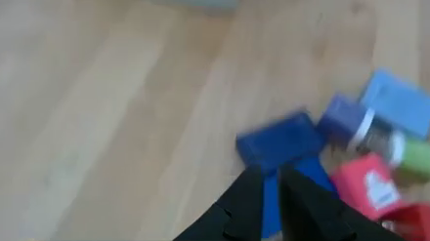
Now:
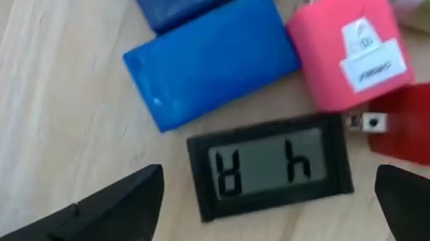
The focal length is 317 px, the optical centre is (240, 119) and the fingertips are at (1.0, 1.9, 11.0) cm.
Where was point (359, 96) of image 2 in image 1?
[379, 211]
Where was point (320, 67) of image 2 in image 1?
[355, 196]
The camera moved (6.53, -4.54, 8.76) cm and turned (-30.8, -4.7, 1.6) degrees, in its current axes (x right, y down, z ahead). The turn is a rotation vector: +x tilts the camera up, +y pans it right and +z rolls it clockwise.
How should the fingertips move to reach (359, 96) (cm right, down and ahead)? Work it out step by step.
In image 1: (379, 211)
Lens distortion: small
Corrected for the turn = (379, 211) rotated by (30.8, 4.7, -1.6) degrees = (411, 32)
Shift in y = 32 - 96 = -64 px
Pixels from centre = 32 - 119 = -87 px
Depth = (focal length * move down - pixels from centre * move ahead) / shift = (317 * (-4.54) - (-87) * 8.76) / (-64) = (-1439.18 - (-762.12)) / (-64) = -677.06 / (-64) = 10.6 cm
Right of the camera = (x - centre x) * depth / focal length = (359 - 240) * 10.6 / 317 = 4.0 cm
Down from the camera = (y - centre y) * depth / focal length = (96 - 119) * 10.6 / 317 = -0.8 cm
Offset = (right, down, depth) - fingertips = (4.0, -0.8, 10.6) - (1.0, 1.9, 11.0) = (3.0, -2.7, -0.4) cm
Between the fingers? no
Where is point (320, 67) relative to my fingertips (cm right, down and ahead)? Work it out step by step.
In image 1: (355, 196)
Lens distortion: small
Corrected for the turn = (355, 196) rotated by (30.8, 4.7, -1.6) degrees = (388, 17)
Shift in x = 388 - 320 = 68 px
Pixels from centre = 388 - 240 = 148 px
Depth = (focal length * move right - pixels from centre * move ahead) / shift = (317 * 6.53 - 148 * 8.76) / 68 = (2070.01 - 1296.48) / 68 = 773.53 / 68 = 11.4 cm
Right of the camera = (x - centre x) * depth / focal length = (320 - 240) * 11.4 / 317 = 2.9 cm
Down from the camera = (y - centre y) * depth / focal length = (67 - 119) * 11.4 / 317 = -1.9 cm
Offset = (right, down, depth) - fingertips = (2.9, -1.9, 11.4) - (1.0, 1.9, 11.0) = (1.9, -3.8, 0.4) cm
Between the fingers? no
